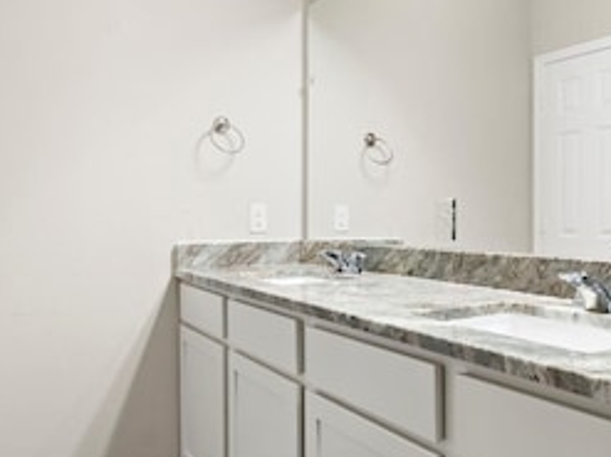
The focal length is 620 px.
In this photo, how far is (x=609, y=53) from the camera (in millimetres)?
1343

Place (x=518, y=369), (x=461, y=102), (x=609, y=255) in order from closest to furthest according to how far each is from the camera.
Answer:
(x=518, y=369), (x=609, y=255), (x=461, y=102)

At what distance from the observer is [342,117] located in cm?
238

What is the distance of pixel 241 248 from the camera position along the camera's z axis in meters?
2.44

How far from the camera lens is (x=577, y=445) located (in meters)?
0.79

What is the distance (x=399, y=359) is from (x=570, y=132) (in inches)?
29.1

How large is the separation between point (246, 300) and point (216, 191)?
29.7 inches

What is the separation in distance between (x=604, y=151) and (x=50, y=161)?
1712 mm

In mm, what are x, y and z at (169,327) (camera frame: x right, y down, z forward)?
(-479, 359, 2360)

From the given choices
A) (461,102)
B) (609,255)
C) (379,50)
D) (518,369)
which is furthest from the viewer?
(379,50)

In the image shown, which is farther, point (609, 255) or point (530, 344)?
point (609, 255)

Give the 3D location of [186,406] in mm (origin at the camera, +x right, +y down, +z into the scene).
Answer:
(-406, 635, 2307)

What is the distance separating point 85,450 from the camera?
224cm

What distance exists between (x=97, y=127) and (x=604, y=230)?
1.66 meters

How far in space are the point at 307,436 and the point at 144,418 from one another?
3.50 ft

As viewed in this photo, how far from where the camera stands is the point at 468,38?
5.93ft

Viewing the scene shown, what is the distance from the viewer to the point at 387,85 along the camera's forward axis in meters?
2.19

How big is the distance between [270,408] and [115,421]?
884 mm

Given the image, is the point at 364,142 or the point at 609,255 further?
the point at 364,142

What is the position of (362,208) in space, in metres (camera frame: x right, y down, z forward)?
(0.23, -0.08, 2.31)

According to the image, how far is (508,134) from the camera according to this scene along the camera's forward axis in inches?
64.5

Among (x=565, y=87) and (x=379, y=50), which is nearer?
(x=565, y=87)

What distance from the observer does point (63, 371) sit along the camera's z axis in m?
2.20
